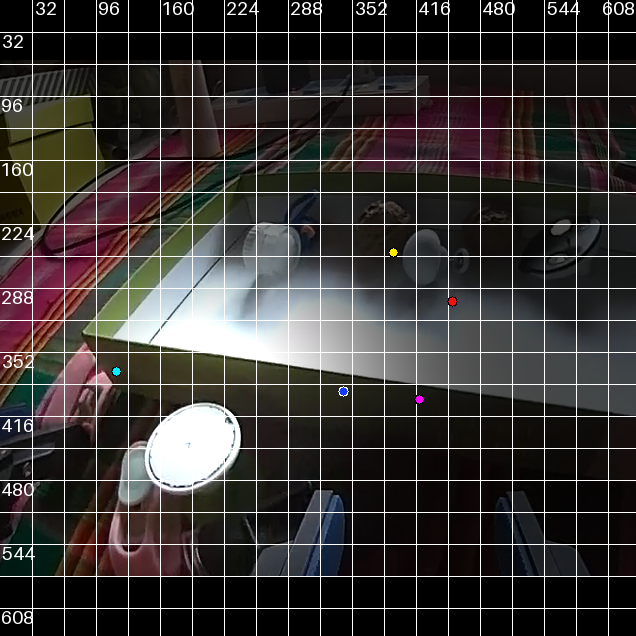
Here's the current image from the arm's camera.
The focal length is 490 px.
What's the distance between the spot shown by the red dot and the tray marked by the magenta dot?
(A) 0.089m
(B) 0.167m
A

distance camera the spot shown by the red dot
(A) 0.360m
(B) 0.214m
B

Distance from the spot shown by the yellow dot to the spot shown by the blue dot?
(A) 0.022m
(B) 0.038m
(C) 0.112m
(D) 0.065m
C

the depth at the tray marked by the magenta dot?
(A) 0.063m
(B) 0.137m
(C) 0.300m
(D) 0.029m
B

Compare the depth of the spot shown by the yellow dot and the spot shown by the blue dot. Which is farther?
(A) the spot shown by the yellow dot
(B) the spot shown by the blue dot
A

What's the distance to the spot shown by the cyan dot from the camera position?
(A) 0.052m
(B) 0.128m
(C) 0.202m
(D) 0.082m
C

